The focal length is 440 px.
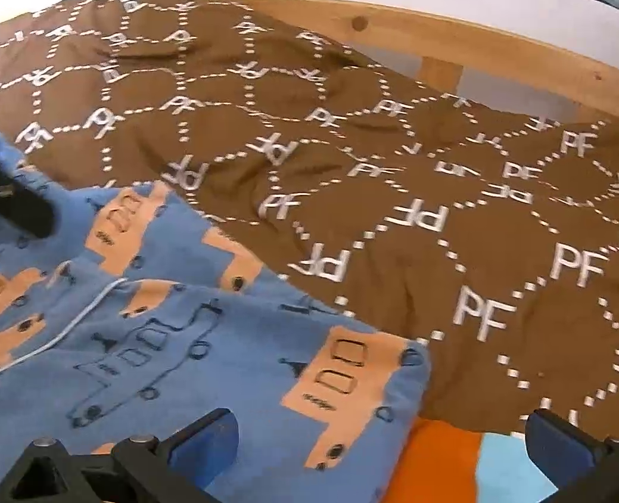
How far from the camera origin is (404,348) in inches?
7.83

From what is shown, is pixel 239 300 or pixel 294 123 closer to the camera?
pixel 239 300

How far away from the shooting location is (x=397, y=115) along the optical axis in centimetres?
44.2

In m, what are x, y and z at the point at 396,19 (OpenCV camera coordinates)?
(0.093, -0.283, 0.480)

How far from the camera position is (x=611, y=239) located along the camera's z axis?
0.245 m

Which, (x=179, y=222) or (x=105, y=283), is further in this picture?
(x=179, y=222)

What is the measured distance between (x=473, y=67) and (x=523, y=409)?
1.351 ft

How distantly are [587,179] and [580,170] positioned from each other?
0.047 feet

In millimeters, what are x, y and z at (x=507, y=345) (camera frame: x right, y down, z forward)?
(105, 49, 215)

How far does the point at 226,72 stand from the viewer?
440mm

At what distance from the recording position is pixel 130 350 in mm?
204

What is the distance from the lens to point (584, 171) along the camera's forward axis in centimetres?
35.3

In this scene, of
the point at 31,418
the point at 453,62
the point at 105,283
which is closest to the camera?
the point at 31,418

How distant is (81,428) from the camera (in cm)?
15.5

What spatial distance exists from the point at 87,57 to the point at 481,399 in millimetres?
457

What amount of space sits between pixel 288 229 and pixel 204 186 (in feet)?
0.314

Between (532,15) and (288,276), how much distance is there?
47.3 centimetres

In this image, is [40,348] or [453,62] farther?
[453,62]

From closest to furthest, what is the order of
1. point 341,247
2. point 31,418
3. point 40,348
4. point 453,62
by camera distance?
point 31,418 → point 40,348 → point 341,247 → point 453,62

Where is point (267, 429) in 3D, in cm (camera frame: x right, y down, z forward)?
(-1.8, 6.8, 16.4)

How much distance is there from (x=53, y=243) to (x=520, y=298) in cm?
30.2

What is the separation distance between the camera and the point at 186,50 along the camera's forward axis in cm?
44.2

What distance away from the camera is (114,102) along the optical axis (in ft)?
1.213
